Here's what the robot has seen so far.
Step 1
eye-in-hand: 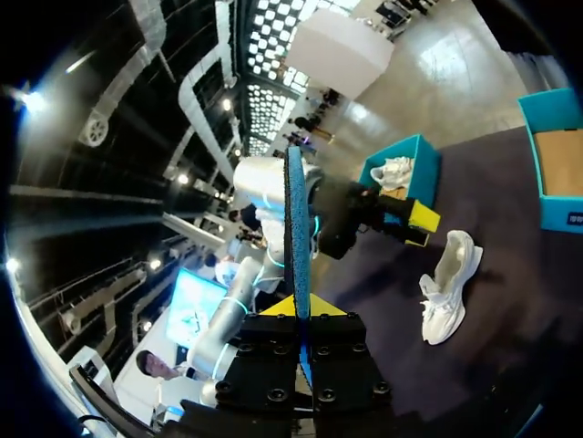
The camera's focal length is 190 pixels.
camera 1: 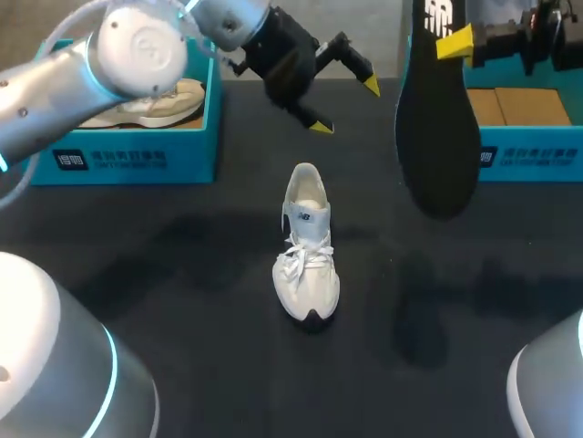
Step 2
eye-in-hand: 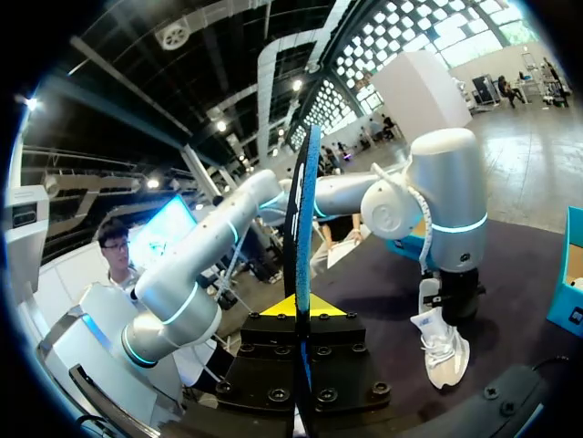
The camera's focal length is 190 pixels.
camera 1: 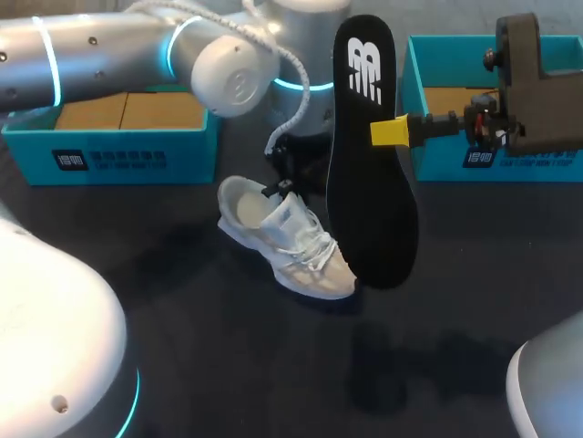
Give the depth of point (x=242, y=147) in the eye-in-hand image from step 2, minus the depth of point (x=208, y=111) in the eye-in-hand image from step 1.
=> 5.6ft
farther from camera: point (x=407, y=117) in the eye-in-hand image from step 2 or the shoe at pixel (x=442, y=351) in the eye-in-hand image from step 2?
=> Point (x=407, y=117) in the eye-in-hand image from step 2
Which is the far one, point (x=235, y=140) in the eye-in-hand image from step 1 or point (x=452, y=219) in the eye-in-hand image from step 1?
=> Point (x=235, y=140) in the eye-in-hand image from step 1
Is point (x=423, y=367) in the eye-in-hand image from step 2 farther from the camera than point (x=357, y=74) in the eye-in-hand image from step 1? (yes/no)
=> No
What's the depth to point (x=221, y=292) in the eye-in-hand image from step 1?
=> Approx. 6.2ft
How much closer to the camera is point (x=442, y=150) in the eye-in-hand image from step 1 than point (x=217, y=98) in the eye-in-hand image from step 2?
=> 13.1ft
